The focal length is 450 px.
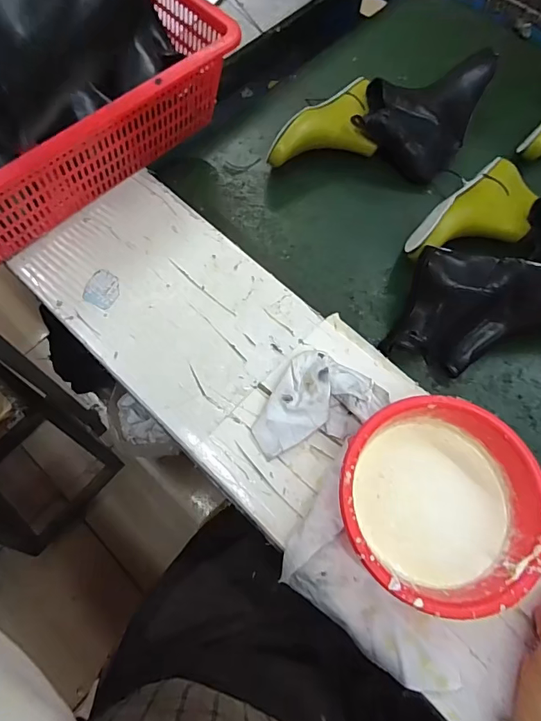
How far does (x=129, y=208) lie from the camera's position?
0.610 meters

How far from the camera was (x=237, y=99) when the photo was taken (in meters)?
1.071

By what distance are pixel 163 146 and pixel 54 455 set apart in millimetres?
969

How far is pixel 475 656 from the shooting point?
0.462 metres

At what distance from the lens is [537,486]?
44.5cm

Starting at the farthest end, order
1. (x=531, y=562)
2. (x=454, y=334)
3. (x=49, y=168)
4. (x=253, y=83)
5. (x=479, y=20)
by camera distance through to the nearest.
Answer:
(x=253, y=83) > (x=479, y=20) > (x=454, y=334) > (x=49, y=168) > (x=531, y=562)

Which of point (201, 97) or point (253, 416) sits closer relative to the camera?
point (253, 416)

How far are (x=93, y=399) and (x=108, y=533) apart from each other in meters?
0.365

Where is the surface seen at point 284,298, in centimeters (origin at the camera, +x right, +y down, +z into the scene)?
(1.7, -8.2, 57.2)

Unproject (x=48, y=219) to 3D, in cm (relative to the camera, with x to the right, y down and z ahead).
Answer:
(-29.3, -18.6, 56.4)

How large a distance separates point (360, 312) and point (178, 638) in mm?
441

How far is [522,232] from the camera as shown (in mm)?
642

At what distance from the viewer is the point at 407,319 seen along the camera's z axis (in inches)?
22.61

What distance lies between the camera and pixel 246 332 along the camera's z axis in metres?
0.557

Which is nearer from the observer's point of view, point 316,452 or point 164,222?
point 316,452

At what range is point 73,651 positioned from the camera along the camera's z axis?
1147mm

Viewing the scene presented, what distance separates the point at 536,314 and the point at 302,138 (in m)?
0.402

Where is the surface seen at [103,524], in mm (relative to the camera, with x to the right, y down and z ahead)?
(-451, 437, 1200)

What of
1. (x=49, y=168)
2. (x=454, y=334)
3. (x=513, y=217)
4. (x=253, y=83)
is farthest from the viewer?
(x=253, y=83)

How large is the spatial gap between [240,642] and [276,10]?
98.2cm

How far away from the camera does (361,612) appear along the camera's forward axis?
0.464m

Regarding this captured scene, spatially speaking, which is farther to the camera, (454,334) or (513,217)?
(513,217)

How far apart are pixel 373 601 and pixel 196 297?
15.45 inches
